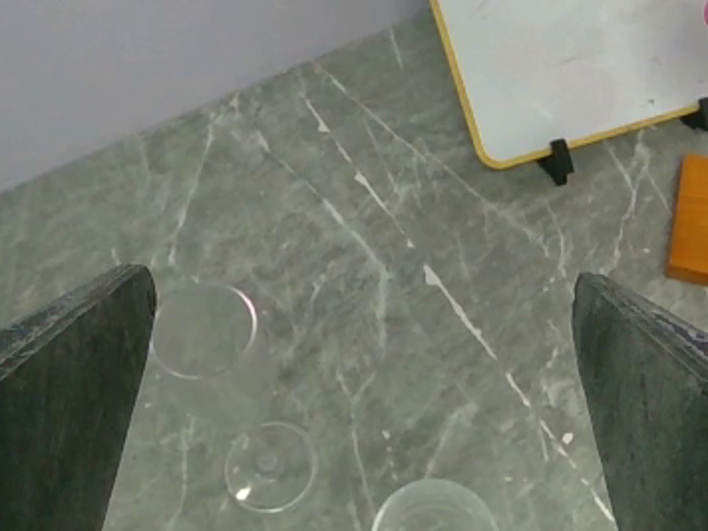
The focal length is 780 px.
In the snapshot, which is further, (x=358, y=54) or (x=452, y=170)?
(x=358, y=54)

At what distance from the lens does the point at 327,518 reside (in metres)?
0.54

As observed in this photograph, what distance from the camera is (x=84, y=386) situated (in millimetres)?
118

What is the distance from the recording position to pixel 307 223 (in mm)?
677

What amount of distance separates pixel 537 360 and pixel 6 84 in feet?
1.60

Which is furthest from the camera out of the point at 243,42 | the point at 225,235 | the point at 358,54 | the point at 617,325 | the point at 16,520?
the point at 358,54

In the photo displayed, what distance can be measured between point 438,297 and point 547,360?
0.10 metres

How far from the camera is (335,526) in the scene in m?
0.54

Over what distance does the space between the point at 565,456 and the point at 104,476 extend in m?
0.47

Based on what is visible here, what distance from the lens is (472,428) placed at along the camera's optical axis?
56.9 cm

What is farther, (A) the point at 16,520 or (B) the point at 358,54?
(B) the point at 358,54

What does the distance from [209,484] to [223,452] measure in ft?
0.08

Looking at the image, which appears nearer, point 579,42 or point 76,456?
point 76,456

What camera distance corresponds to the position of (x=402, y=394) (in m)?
0.59

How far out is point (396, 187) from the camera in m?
0.69

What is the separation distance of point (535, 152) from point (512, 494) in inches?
11.19

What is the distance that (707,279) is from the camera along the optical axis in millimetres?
605

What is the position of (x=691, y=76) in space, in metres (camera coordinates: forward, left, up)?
(0.683, -0.305, 0.170)

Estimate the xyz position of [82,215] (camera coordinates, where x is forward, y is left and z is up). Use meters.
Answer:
(0.700, 0.243, 0.045)

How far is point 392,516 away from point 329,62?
1.728 feet

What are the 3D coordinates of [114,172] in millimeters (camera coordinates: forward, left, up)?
(725, 223, 88)

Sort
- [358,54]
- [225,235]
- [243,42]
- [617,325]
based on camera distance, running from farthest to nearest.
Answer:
1. [358,54]
2. [243,42]
3. [225,235]
4. [617,325]

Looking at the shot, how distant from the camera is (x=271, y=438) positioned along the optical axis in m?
0.58
